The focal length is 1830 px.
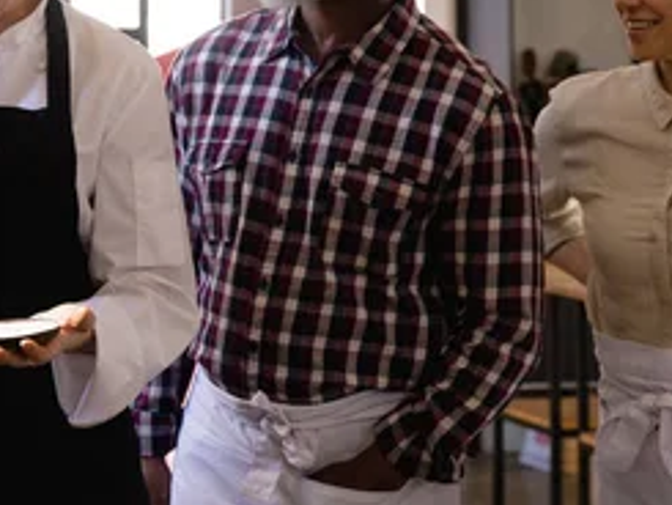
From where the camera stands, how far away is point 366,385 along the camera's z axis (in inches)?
96.6

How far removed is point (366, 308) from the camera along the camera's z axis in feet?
8.07

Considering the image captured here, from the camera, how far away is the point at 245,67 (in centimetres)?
263

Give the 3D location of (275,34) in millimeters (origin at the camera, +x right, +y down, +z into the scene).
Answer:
(-86, -314, 2629)

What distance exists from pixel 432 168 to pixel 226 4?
9.27 m

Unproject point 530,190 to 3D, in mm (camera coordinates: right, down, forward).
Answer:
(260, -84, 2496)

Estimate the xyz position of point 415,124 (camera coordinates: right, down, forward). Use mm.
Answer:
(106, -172, 2475)

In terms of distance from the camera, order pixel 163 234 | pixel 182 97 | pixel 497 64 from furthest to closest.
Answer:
pixel 497 64, pixel 182 97, pixel 163 234

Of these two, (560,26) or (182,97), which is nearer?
(182,97)

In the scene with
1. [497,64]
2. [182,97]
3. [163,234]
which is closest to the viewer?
[163,234]

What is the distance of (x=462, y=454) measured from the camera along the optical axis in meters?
2.45

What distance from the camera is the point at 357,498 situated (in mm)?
2452

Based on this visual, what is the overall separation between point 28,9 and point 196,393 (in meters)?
0.64

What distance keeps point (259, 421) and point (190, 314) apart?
0.31 m

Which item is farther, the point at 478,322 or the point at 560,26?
the point at 560,26

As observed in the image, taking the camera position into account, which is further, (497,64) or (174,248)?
(497,64)

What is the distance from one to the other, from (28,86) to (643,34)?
107 centimetres

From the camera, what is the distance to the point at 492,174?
8.09ft

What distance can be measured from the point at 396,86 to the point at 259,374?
1.42 ft

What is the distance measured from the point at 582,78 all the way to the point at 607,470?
0.64m

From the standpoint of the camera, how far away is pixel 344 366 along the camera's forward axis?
2444mm

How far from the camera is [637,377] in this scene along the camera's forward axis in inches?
113

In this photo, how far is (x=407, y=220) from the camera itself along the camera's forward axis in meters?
2.48
